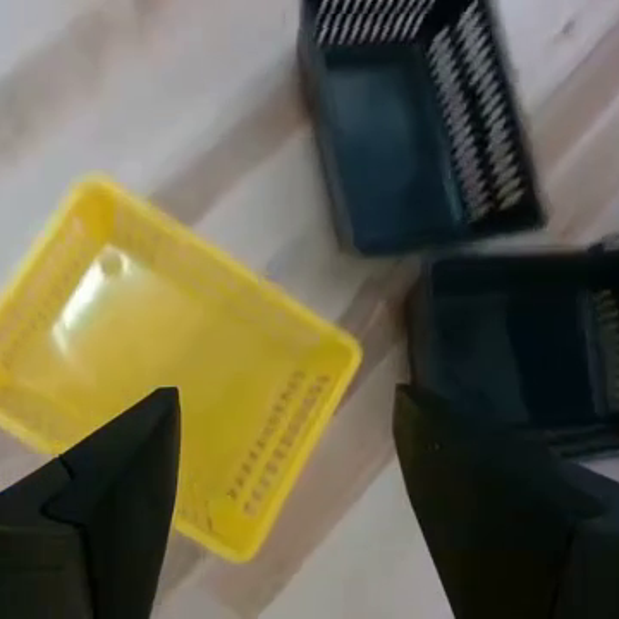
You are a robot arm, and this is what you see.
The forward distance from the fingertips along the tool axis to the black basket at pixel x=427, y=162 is 26.3 centimeters.
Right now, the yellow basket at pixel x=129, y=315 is 20.3 centimeters from the gripper tips.
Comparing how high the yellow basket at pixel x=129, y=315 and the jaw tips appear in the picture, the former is higher.
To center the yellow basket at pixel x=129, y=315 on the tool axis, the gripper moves 6.8 centimeters left and 4.7 centimeters down.
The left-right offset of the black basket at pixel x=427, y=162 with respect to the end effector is 10.9 centimeters right.
